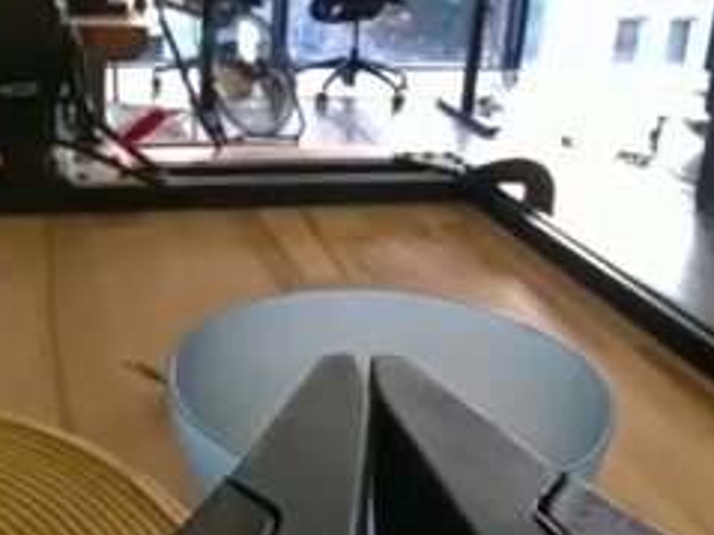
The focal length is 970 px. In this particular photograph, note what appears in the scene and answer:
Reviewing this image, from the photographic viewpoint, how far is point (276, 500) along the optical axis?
0.238 ft

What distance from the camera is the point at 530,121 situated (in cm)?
453.5

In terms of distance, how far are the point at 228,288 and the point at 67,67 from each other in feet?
0.705

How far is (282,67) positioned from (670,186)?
1624 millimetres

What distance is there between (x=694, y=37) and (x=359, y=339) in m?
4.735

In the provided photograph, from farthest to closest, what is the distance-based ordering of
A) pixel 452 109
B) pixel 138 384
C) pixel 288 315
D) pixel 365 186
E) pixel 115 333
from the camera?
pixel 452 109, pixel 365 186, pixel 115 333, pixel 138 384, pixel 288 315

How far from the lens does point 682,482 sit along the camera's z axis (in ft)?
1.479

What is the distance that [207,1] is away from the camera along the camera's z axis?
378.7 centimetres

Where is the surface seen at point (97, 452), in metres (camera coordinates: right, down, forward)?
(-0.115, 0.081, 0.425)

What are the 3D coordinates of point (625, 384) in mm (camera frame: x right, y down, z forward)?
(144, 62, 540)

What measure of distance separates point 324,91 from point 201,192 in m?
3.691

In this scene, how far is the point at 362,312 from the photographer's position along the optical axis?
0.462 m

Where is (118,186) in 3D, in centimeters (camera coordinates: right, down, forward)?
(-18.4, -6.2, 73.9)

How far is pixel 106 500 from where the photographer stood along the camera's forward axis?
0.395 metres

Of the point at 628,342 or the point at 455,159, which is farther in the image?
the point at 455,159

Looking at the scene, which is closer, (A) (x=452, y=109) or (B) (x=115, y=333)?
(B) (x=115, y=333)

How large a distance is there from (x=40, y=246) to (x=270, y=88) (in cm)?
341.0

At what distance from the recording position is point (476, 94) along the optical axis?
467.3 cm

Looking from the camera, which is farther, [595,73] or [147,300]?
[595,73]

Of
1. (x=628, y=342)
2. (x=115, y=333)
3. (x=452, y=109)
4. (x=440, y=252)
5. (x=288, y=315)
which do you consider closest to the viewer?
(x=288, y=315)

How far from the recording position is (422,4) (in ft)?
14.400

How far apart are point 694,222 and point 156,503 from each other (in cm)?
336.9

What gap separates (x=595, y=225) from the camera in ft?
11.122
